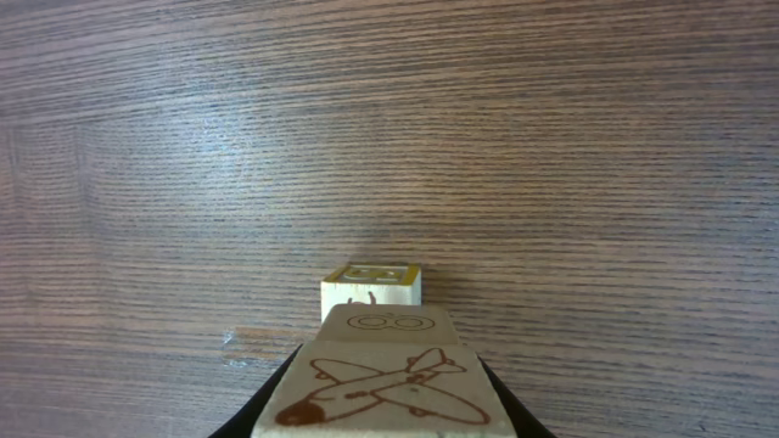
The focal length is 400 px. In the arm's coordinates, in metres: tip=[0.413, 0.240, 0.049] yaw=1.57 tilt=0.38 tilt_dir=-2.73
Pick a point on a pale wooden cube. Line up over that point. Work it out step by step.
Pale wooden cube: pixel (366, 284)
Where the gripper would land: (410, 295)
Error right in the image ≈ -0.011 m
Error up in the image ≈ 0.011 m
Image right, in the arm's axes = (cos(yaw), sin(yaw)) = (cos(1.57), sin(1.57)) = (0.001, 1.000)
Image up, in the arm's axes = (-sin(yaw), cos(yaw)) = (-1.000, 0.001)
Move = error right × image right + error up × image up = -0.011 × (0.001, 1.000) + 0.011 × (-1.000, 0.001) = (-0.011, -0.011) m
Target = tip + move = (0.413, 0.240) + (-0.011, -0.011) = (0.402, 0.229) m
Length of the move = √((-0.011)² + (-0.011)²) = 0.016 m
Lined up already (within 0.02 m)? 0.016 < 0.02, so yes
